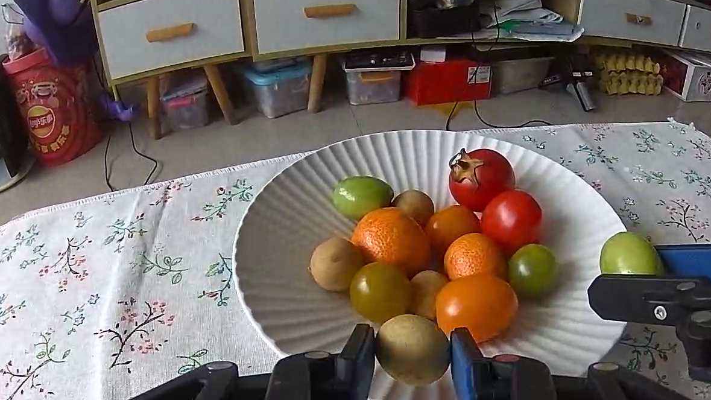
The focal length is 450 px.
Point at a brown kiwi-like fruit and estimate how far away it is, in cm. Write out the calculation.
Position in the image: (412, 349)
Edges: (413, 314), (413, 385)
Apparent span = 385 - 314 = 71 px
Real span ≈ 2.3 cm
Distance from the camera = focal length * real span / apparent span = 450 * 2.3 / 71 = 14.6 cm
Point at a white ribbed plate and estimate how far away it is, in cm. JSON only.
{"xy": [292, 254], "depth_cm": 22.8}
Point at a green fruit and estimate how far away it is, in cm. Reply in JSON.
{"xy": [627, 254], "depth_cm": 16.5}
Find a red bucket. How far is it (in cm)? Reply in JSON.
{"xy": [56, 110], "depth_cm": 89.1}
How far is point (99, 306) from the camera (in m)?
0.228
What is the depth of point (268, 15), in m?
0.929
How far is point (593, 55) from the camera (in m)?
1.295
